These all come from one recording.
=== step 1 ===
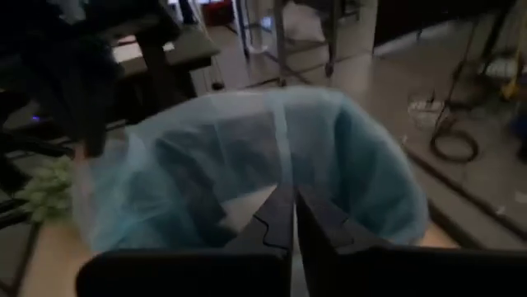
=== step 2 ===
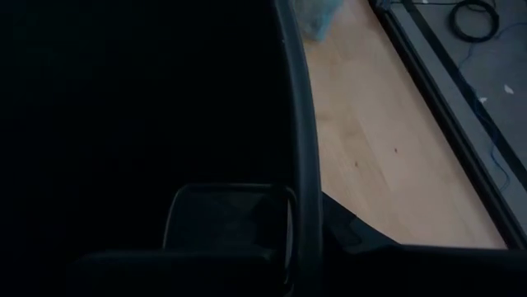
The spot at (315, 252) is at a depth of six centimetres.
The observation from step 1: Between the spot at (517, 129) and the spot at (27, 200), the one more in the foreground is the spot at (27, 200).
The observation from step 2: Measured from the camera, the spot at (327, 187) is forty-one centimetres away.
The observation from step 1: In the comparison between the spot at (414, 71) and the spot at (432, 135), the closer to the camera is the spot at (432, 135).
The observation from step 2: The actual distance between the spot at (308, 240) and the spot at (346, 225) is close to one centimetre.
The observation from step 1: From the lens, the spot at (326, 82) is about three hundred one centimetres away.
